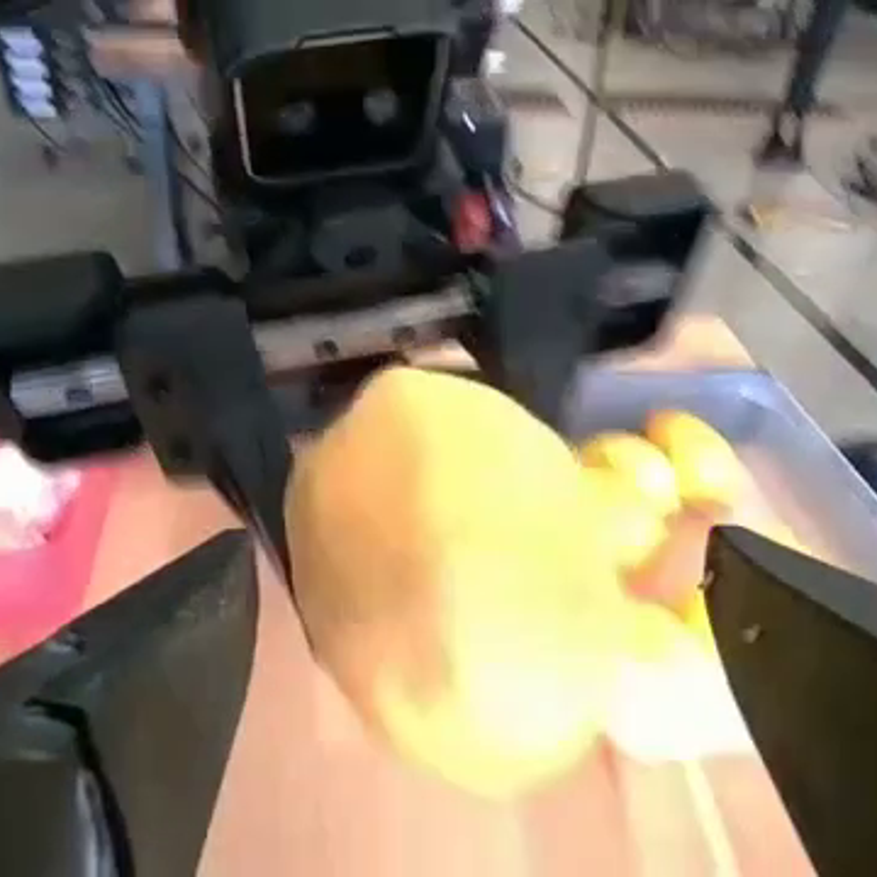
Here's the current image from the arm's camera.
Prompt: how far left or right do the fingers have to go to be in line with the fruit at (x=461, y=598)
Response: 2 millimetres left

